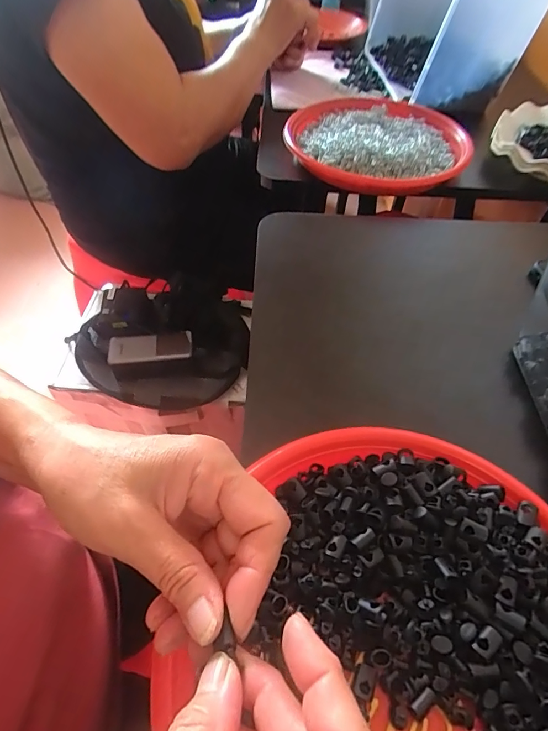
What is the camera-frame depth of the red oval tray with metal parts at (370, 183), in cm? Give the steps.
Edges: (283, 133), (471, 161)
True size across the view ≈ 25.9 cm
Size in the image = sqrt((471 - 283)^2 + (161 - 133)^2) = 190 px
Focal length ≈ 430 px
Depth = focal length * true size / size in the image = 430 * 25.9 / 190 = 58.6 cm
